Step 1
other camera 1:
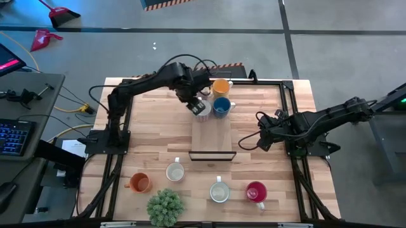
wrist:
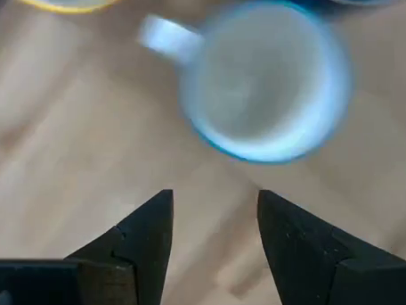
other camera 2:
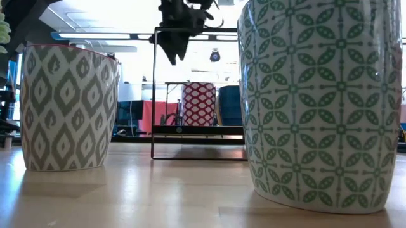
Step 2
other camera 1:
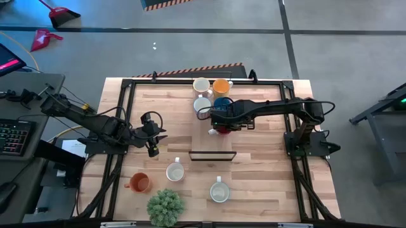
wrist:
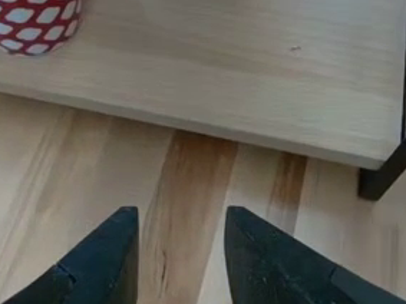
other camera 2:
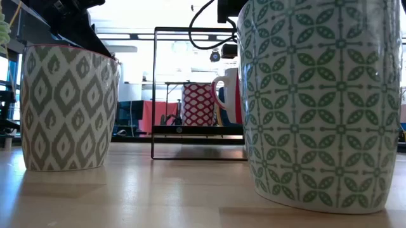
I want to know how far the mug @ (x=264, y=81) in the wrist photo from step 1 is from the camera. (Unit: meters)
0.156 m
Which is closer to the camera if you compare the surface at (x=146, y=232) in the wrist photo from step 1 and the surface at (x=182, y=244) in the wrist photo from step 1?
The surface at (x=146, y=232) in the wrist photo from step 1
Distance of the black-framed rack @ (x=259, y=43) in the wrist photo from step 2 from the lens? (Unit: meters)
0.300 m
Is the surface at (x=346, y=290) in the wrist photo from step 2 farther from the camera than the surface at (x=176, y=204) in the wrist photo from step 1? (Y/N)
N
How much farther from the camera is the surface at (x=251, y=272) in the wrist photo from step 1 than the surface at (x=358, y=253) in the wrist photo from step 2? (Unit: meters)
0.067 m
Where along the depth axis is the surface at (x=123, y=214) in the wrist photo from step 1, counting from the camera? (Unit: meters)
0.327 m
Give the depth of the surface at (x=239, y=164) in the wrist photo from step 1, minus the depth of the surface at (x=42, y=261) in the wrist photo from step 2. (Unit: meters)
0.043 m
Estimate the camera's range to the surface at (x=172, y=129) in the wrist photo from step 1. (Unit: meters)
0.307 m
